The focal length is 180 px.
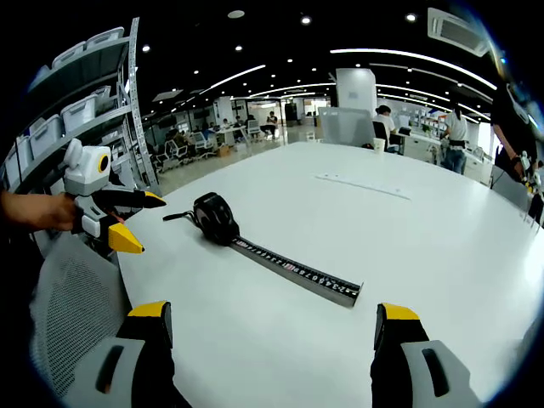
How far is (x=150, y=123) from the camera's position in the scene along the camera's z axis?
4.212 m

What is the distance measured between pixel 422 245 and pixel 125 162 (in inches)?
55.52

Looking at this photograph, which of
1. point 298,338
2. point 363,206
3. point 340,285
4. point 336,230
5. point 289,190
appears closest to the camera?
point 298,338

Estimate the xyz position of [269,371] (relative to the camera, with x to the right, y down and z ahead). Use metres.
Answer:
(-0.005, 0.156, 0.131)

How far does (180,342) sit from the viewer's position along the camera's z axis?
15.8 cm

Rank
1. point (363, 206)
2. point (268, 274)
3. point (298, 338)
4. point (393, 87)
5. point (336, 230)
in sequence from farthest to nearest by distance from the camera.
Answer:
point (393, 87), point (363, 206), point (336, 230), point (268, 274), point (298, 338)

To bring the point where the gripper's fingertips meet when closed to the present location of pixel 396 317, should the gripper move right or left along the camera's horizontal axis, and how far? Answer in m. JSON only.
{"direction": "right", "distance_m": 0.067}

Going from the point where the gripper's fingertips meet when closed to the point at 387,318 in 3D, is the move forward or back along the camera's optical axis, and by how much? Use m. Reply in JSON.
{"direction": "back", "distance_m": 0.049}

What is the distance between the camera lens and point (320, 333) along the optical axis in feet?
0.535

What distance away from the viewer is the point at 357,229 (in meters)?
0.308

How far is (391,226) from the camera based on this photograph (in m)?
0.299

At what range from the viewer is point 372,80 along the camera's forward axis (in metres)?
3.302

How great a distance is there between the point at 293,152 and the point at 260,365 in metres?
0.868

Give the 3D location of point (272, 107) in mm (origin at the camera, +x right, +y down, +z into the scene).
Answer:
(-63, -3524, 5089)

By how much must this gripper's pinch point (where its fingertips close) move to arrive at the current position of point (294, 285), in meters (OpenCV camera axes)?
(0.023, 0.030, 0.101)

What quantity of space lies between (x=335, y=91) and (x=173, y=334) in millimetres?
6038

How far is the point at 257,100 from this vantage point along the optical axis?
16.304ft

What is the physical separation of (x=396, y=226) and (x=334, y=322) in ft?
0.776

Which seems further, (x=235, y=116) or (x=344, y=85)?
(x=235, y=116)

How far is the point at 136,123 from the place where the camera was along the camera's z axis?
685 millimetres

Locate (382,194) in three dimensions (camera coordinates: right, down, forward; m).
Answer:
(0.286, -0.058, 0.411)

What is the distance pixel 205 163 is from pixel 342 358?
4492 millimetres

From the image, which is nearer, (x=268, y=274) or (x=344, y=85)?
(x=268, y=274)

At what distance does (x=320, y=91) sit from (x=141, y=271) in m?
6.229

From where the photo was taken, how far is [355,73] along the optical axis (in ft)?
11.255

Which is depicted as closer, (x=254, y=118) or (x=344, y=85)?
(x=344, y=85)

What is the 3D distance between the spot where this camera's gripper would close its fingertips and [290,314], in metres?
0.085
